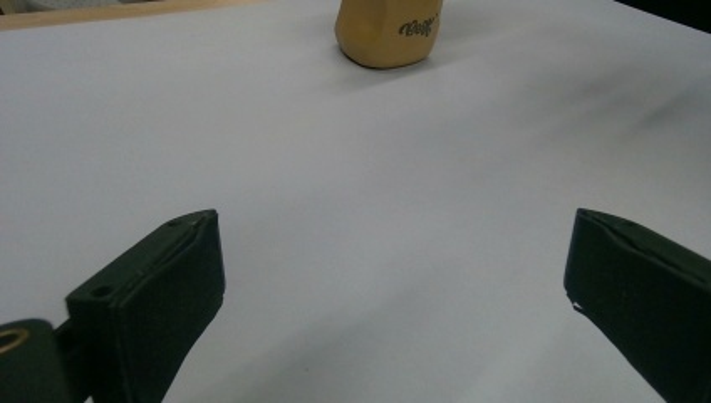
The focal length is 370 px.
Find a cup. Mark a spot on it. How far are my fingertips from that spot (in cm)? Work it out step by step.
Where the fingertips would meet: pixel (386, 225), depth ≈ 11.4 cm
Cup: pixel (386, 34), depth ≈ 27.0 cm
Ahead = object depth - fingertip depth = 27.0 - 11.4 = 15.6 cm
Right of the fingertips ≈ 1.3 cm
Down from the fingertips ≈ -13.2 cm
Straight-line distance = sqrt(ahead^2 + right^2 + down^2) = sqrt(15.6^2 + 1.3^2 + (-13.2)^2) = 20.5 cm
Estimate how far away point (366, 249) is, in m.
0.167
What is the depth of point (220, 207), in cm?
17.6
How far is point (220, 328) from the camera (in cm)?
13.5
